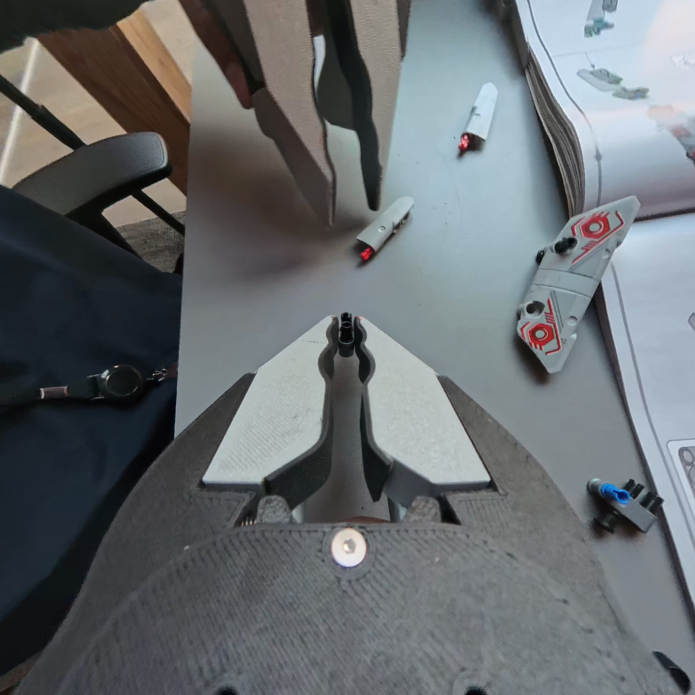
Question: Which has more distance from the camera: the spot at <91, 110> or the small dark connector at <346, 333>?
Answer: the spot at <91, 110>

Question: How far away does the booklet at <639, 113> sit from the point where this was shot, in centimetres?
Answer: 14.1 cm

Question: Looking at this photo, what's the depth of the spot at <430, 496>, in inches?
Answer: 2.5 in

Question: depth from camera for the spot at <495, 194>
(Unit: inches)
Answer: 6.7 in

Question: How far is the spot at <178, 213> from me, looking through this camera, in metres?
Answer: 1.199 m

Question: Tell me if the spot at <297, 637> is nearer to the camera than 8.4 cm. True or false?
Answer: true

